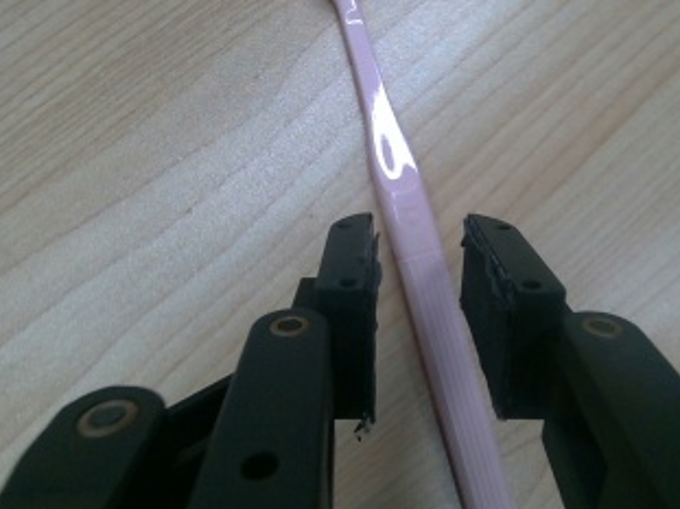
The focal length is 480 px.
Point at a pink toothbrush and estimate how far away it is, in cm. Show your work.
Location: (407, 212)
Edges: (399, 267), (441, 256)
Apparent size = √((441 − 399)² + (267 − 256)²) = 43 px
True size ≈ 1.2 cm
Distance from the camera = focal length × true size ÷ apparent size = 480 × 1.2 ÷ 43 = 13.4 cm
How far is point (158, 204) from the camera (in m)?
0.12
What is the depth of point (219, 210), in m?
0.12
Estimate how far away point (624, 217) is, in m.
0.14
